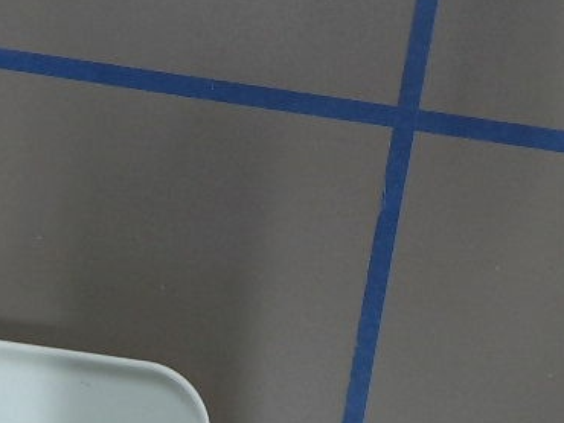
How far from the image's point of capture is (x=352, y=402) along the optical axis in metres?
0.336

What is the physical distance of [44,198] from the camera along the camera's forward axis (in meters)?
0.341

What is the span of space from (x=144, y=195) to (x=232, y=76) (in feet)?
0.234

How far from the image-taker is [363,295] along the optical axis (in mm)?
337

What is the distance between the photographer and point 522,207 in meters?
0.335

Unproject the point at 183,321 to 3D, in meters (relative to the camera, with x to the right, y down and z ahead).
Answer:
(-0.048, 0.054, 0.339)

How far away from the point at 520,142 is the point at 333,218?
0.093 m

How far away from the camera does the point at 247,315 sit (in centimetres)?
33.8

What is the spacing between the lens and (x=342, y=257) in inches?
13.27

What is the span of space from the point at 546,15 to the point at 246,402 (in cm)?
22.9

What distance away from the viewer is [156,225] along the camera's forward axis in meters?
0.339

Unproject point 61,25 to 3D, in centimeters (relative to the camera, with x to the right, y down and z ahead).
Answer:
(-10.7, -9.1, 34.2)

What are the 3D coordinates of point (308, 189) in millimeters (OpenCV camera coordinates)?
(13, -10, 338)

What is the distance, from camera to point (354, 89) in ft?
1.108

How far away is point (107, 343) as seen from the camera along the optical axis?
1.114 feet

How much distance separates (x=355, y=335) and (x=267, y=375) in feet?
0.153

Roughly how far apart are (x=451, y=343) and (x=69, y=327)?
185 millimetres

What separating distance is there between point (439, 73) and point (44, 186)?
19.7 cm
